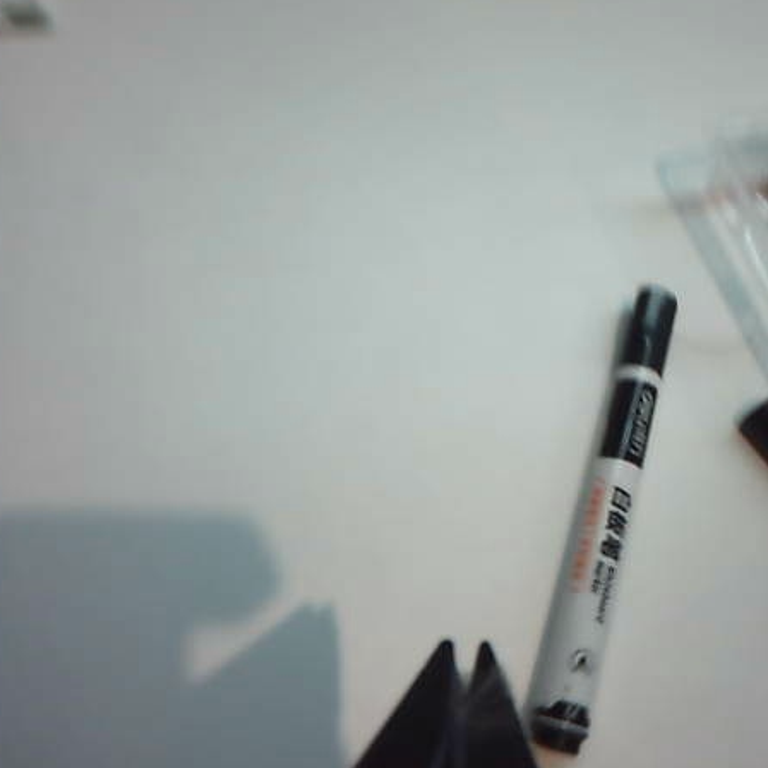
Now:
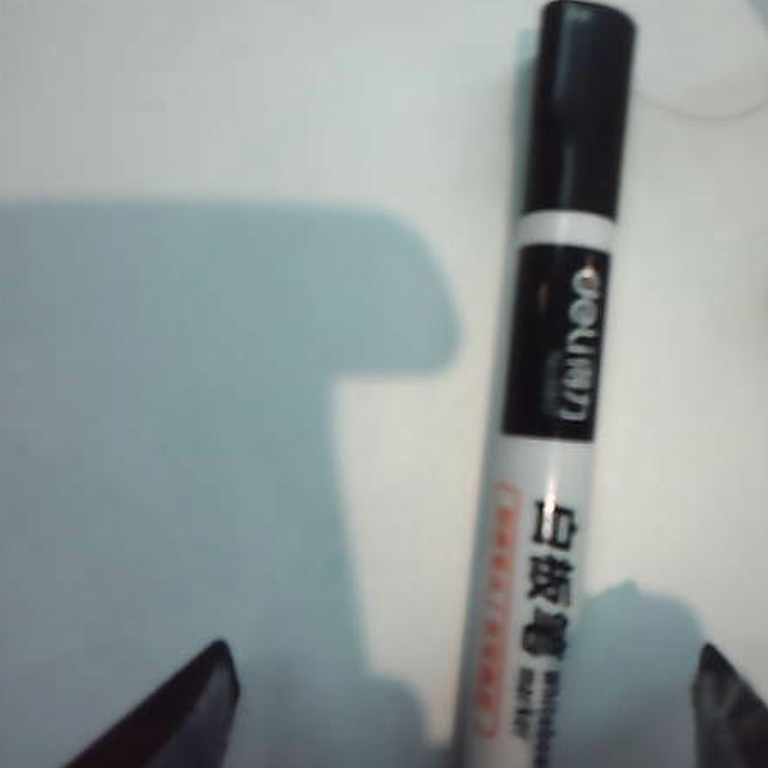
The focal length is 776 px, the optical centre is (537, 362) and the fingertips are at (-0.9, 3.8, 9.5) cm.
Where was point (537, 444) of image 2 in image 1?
[616, 462]
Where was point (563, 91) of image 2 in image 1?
[647, 319]
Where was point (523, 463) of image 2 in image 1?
[608, 469]
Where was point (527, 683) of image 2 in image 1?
[600, 568]
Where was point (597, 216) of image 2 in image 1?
[655, 372]
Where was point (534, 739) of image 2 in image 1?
[600, 596]
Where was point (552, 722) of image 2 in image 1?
[609, 591]
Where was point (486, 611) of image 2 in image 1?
[581, 534]
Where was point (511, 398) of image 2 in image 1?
[605, 442]
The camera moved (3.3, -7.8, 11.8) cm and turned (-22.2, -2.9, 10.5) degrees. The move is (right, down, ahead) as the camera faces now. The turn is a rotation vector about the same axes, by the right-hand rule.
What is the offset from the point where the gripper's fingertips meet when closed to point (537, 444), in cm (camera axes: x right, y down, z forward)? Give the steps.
Match in image 1: (616, 462)
Lens distortion: small
Without the rotation = (616, 462) rotated by (22.2, 2.9, -10.5) degrees = (648, 137)
Disparity in y = 137 - 444 = -307 px
Pixels from centre = 137 - 362 = -225 px
Depth = (focal length * move down - pixels from centre * move ahead) / disparity = (776 * (-7.8) - (-225) * 11.8) / (-307) = (-6052.8 - (-2655)) / (-307) = -3397.8 / (-307) = 11.1 cm
Right of the camera = (x - centre x) * depth / focal length = (537 - 537) * 11.1 / 776 = 0.0 cm
Down from the camera = (y - centre y) * depth / focal length = (444 - 362) * 11.1 / 776 = 1.2 cm
From the fingertips = (right, down, depth) - fingertips = (0.0, 1.2, 11.1) - (-0.9, 3.8, 9.5) = (0.9, -2.6, 1.6) cm
Would the fingertips close on that exact spot? no
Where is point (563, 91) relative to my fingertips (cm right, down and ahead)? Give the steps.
Match in image 1: (647, 319)
Lens distortion: small
Without the rotation = (647, 319) rotated by (22.2, 2.9, -10.5) degrees = (661, -33)
Disparity in y = -33 - 91 = -124 px
Pixels from centre = -33 - 362 = -395 px
Depth = (focal length * move down - pixels from centre * move ahead) / disparity = (776 * (-7.8) - (-395) * 11.8) / (-124) = (-6052.8 - (-4661)) / (-124) = -1391.8 / (-124) = 11.2 cm
Right of the camera = (x - centre x) * depth / focal length = (563 - 537) * 11.2 / 776 = 0.4 cm
Down from the camera = (y - centre y) * depth / focal length = (91 - 362) * 11.2 / 776 = -3.9 cm
From the fingertips = (right, down, depth) - fingertips = (0.4, -3.9, 11.2) - (-0.9, 3.8, 9.5) = (1.3, -7.7, 1.7) cm
Would the fingertips close on that exact spot? no
